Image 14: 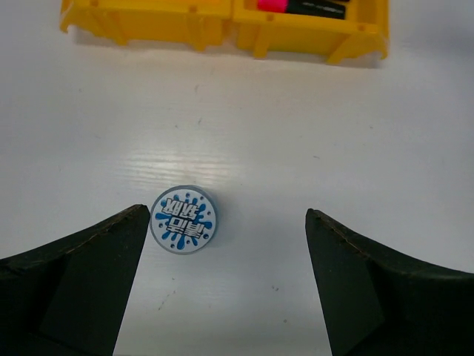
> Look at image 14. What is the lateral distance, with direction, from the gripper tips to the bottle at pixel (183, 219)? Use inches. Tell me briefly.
Roughly 1.7 in left for the bottle at pixel (183, 219).
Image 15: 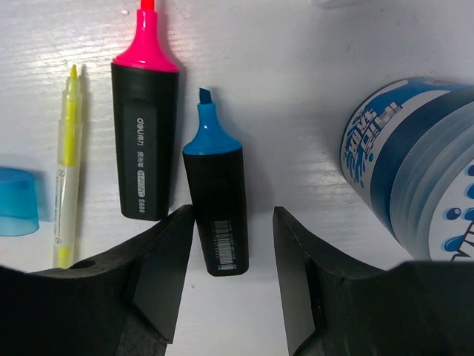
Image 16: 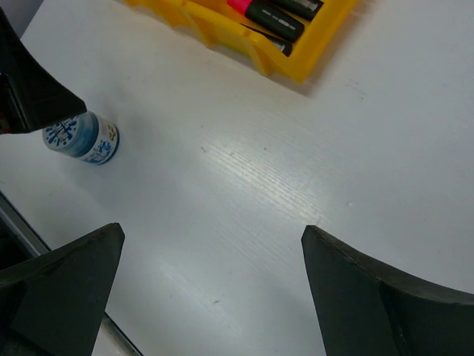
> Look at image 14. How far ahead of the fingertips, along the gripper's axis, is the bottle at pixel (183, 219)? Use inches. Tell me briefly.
2.3 in.
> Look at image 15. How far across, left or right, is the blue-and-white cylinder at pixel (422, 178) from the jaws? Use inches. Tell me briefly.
Estimate: 2.2 in right.
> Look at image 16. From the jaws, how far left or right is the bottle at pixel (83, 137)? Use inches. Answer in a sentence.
It's 6.5 in left.
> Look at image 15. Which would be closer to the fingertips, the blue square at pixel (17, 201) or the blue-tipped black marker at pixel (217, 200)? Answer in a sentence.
The blue-tipped black marker — that one's closer.
